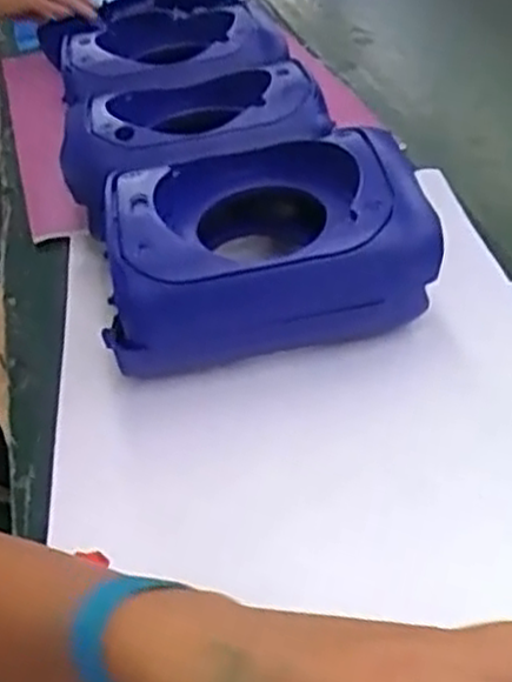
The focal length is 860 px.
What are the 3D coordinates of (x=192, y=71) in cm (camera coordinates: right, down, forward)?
(-6.4, -27.3, 88.1)

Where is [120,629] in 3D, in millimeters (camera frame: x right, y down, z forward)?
(-51, 109, 323)

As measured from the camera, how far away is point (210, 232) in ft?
2.124

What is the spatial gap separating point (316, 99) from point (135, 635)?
531 mm

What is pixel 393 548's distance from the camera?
21.42 inches

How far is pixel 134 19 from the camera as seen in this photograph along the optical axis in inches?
50.24

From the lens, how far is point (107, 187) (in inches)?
25.41

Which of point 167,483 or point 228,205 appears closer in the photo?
point 167,483

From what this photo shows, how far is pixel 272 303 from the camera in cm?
58.1

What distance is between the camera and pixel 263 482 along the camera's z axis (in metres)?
0.583

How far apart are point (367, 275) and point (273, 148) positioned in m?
0.157

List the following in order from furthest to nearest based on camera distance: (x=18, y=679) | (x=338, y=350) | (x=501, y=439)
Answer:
(x=338, y=350) > (x=501, y=439) > (x=18, y=679)

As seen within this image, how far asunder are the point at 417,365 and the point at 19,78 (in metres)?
0.922

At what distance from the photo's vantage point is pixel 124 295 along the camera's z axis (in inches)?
22.79

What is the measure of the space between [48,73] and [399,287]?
0.856m

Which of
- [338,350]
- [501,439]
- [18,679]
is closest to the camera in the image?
[18,679]

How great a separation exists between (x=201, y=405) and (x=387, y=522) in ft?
0.505

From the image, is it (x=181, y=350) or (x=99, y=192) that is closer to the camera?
(x=181, y=350)

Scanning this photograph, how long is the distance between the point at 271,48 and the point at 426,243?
1.248 ft

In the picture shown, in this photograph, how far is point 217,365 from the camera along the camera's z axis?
60.9 centimetres

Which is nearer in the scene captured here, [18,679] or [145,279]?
[18,679]

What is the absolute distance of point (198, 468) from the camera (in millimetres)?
593

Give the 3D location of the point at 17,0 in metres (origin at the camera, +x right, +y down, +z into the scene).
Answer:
(-0.342, -0.488, 1.259)
